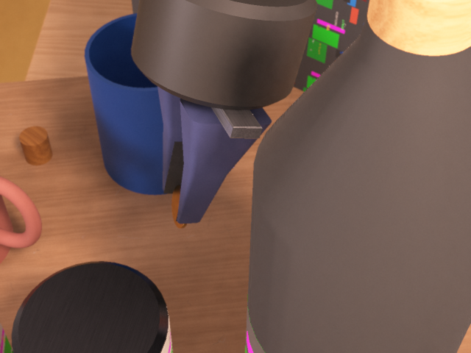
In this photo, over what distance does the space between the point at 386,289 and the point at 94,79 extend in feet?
1.027

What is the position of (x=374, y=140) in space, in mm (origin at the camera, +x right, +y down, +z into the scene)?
(38, -10, 201)

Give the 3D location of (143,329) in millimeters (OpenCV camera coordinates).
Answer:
(-43, 71, 342)

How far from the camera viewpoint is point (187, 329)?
46.6 centimetres

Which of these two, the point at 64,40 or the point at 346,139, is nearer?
the point at 346,139

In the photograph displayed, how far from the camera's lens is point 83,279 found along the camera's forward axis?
36.0 cm

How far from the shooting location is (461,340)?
267 mm

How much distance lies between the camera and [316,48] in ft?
1.904

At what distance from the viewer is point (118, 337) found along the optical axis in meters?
0.338

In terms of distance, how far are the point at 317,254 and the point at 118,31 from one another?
0.346 m

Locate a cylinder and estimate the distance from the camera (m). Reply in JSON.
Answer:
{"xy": [35, 145], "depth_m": 0.544}

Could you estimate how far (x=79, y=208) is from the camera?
532 millimetres

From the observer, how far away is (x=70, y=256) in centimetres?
50.3

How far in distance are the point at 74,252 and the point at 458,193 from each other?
35.0 centimetres

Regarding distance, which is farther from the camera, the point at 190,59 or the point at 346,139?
the point at 190,59

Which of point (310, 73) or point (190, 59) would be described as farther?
point (310, 73)

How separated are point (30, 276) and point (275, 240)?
1.004 feet

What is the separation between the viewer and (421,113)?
195mm
